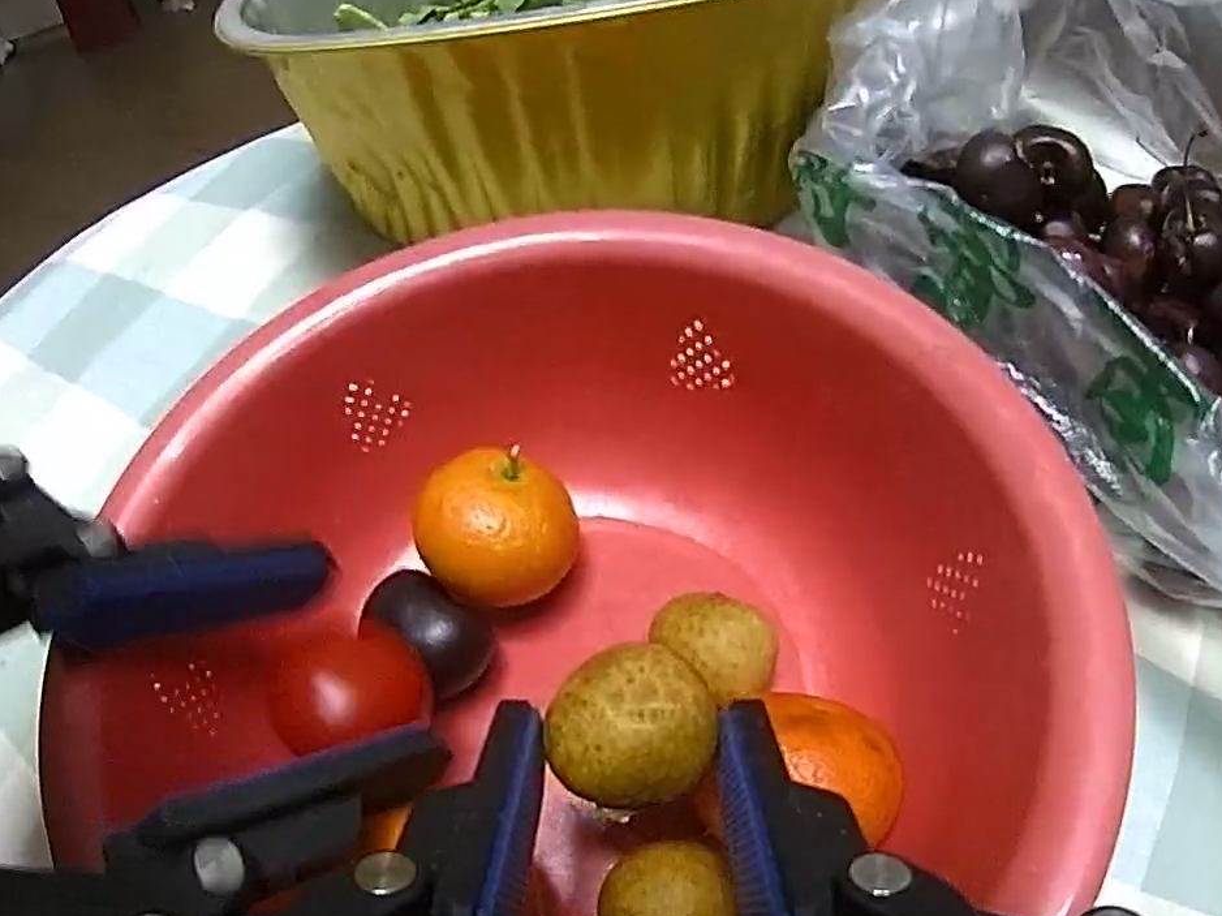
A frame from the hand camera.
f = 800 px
open gripper how much for the speckled yellow fruit seen at (635, 721) (inches)?
1.0 inches.
Length of the straight line joining the speckled yellow fruit seen at (635, 721) and the red bowl seen at (765, 426) (inches)?
3.5 inches.
Where along the depth axis is the speckled yellow fruit seen at (635, 721), counting from the camera (inches)?
4.4 inches.
